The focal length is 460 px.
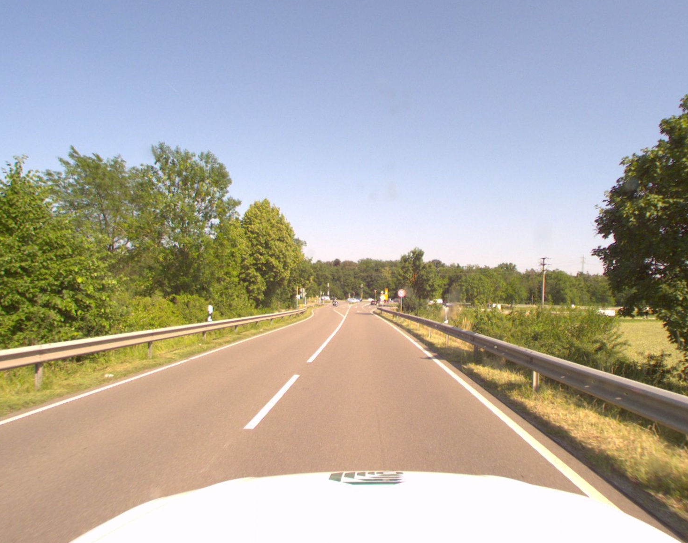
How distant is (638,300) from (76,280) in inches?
519

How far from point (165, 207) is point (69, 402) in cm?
1938

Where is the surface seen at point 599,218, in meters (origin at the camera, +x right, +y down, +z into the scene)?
(5.21, -1.06, 9.18)

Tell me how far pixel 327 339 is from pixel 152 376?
29.9 feet

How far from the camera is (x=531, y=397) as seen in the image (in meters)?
6.91

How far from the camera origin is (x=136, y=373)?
9.89m

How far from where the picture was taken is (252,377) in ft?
29.8

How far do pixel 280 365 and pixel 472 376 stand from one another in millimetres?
4457

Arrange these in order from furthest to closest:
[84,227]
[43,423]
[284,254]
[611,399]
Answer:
[284,254]
[84,227]
[43,423]
[611,399]

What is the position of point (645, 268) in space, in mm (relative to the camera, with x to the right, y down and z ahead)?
(7396, -45, 10913)

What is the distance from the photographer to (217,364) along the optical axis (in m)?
11.0

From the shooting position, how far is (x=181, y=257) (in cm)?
2643

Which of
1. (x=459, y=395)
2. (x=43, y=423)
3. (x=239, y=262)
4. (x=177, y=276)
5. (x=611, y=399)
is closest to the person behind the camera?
(x=611, y=399)

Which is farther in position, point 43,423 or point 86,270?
point 86,270

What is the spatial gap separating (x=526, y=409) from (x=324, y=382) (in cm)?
368

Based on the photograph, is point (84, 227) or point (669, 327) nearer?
point (669, 327)

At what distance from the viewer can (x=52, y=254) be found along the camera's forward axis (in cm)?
1177

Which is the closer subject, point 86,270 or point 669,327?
point 669,327

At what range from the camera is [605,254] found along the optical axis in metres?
11.2

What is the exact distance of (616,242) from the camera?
1040cm

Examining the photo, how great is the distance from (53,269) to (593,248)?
1378 centimetres

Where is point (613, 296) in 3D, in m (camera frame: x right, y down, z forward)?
(6.28, 0.59, 10.36)

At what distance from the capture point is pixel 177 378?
911 cm
